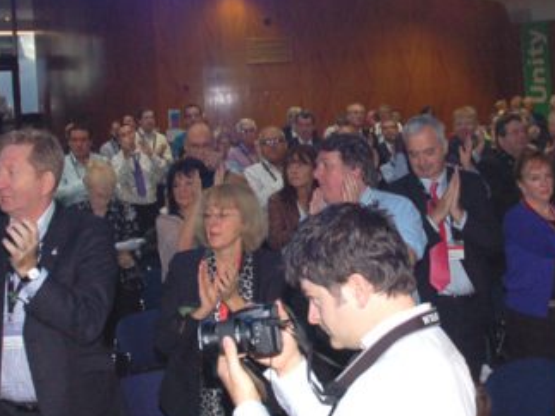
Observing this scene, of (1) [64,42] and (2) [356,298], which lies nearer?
(2) [356,298]

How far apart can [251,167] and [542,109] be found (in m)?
10.5

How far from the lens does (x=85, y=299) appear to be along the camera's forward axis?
276 cm

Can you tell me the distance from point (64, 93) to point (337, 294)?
1527cm

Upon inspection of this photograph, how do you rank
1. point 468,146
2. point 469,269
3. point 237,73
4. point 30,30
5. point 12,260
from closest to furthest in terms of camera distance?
1. point 12,260
2. point 469,269
3. point 468,146
4. point 237,73
5. point 30,30

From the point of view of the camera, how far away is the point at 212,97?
47.1ft

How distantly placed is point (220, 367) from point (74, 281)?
3.96 ft

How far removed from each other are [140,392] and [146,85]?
10890 millimetres

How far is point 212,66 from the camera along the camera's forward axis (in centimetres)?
1431

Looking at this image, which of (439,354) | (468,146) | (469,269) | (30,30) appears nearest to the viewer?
(439,354)

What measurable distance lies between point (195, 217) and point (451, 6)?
44.2ft

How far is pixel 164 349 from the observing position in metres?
3.16

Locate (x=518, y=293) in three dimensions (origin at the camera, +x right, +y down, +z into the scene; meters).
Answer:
(1.12, 0.40, 4.31)

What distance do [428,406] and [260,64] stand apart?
13.3m

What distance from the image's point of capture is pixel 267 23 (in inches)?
572

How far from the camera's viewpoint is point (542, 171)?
4.27 meters

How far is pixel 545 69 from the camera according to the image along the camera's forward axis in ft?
54.0

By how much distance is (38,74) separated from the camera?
17275 millimetres

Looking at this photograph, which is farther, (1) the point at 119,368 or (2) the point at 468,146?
(2) the point at 468,146

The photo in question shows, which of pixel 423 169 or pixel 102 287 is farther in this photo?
pixel 423 169

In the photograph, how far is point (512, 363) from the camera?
11.7 ft

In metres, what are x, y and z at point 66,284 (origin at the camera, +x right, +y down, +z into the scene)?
(-0.62, 0.22, 2.83)

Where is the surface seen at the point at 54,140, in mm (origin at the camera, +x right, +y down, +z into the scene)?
(-679, -209, 2904)
